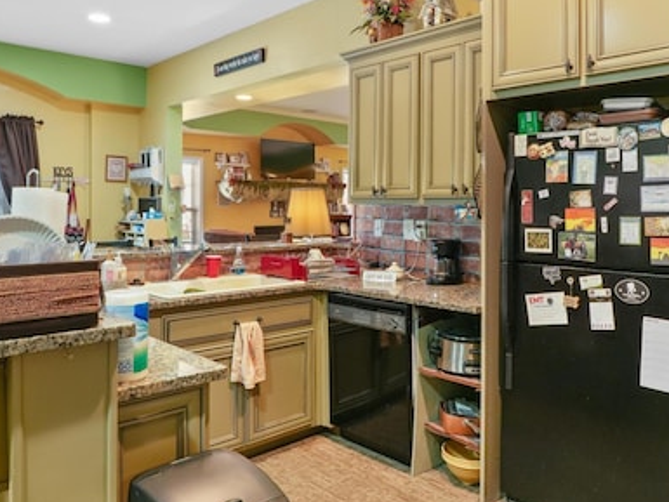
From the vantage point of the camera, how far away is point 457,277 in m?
3.19

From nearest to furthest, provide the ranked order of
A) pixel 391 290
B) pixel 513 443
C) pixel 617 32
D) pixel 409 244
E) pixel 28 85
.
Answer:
1. pixel 617 32
2. pixel 513 443
3. pixel 391 290
4. pixel 409 244
5. pixel 28 85

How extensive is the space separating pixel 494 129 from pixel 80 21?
3909mm

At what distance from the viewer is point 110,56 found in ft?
19.3

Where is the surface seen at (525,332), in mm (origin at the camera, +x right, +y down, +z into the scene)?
(817, 346, 2360)

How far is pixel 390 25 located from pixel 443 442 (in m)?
2.36

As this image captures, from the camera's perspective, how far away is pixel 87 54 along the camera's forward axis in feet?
19.1

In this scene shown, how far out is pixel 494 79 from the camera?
7.83 feet

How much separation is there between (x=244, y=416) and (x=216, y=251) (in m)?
1.13

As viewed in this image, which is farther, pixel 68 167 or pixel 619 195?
pixel 68 167

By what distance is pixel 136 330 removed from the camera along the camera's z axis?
158 centimetres

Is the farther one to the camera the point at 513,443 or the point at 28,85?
the point at 28,85

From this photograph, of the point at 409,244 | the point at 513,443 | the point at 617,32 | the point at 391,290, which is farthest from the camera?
the point at 409,244

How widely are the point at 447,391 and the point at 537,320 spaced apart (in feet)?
2.67

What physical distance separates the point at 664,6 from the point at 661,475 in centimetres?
168

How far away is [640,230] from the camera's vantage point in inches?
78.6

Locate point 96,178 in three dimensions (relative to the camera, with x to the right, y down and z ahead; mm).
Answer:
(-2530, -793, 6282)

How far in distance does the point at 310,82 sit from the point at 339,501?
3217mm

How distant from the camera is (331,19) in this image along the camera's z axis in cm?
403

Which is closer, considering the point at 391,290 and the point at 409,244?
the point at 391,290

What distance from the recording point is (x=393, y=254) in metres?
3.75

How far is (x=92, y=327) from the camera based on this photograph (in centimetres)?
148

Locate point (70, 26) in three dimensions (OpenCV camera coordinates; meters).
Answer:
(-2.24, -1.92, 4.97)
